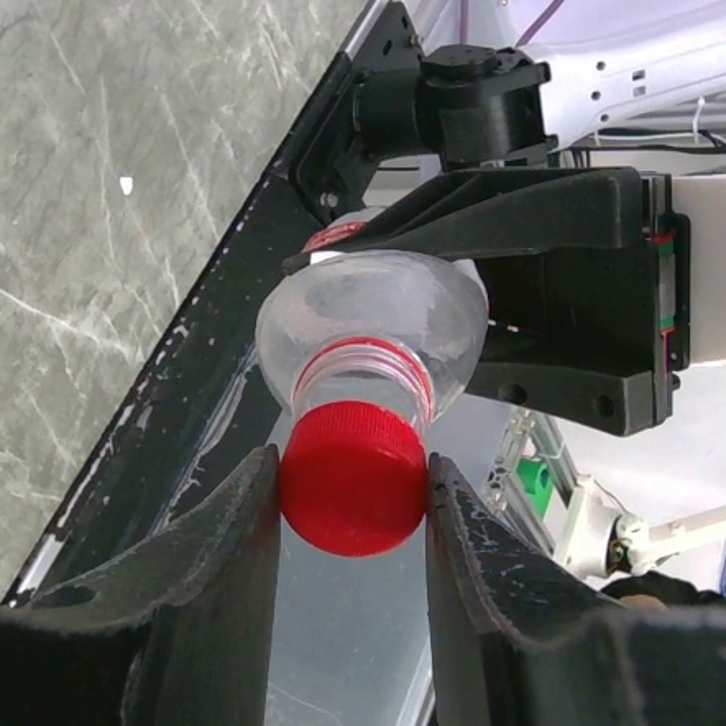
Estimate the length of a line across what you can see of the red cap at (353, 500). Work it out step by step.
Physical size ≈ 3.1 cm
Edge pixels: (353, 401), (353, 555)
Size in pixels = 555 - 401 = 154 px
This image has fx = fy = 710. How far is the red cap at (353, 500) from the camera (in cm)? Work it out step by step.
Depth = focal length · physical size / size in pixels = 710 · 3.1 / 154 = 14.3 cm
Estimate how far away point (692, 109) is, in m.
0.672
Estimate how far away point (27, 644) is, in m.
0.043
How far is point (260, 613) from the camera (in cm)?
11.8
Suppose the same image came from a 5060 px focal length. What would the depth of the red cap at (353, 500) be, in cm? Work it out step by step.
Depth = focal length · physical size / size in pixels = 5060 · 3.1 / 154 = 101.9 cm
